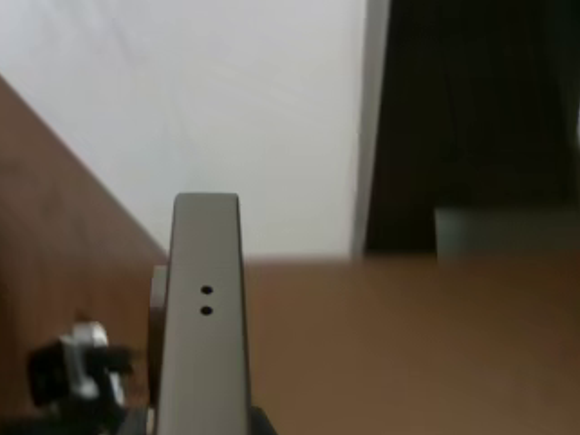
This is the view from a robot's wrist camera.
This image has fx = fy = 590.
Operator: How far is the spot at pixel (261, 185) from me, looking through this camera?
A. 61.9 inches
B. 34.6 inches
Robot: B
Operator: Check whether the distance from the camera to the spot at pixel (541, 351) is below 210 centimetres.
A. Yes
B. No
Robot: A
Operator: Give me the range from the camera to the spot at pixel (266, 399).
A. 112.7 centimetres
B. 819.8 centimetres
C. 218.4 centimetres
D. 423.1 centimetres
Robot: A
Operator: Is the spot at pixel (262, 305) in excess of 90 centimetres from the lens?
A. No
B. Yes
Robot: B
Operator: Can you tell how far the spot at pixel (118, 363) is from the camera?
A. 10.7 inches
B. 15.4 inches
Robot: B
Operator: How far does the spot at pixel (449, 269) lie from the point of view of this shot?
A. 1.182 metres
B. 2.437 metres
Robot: A
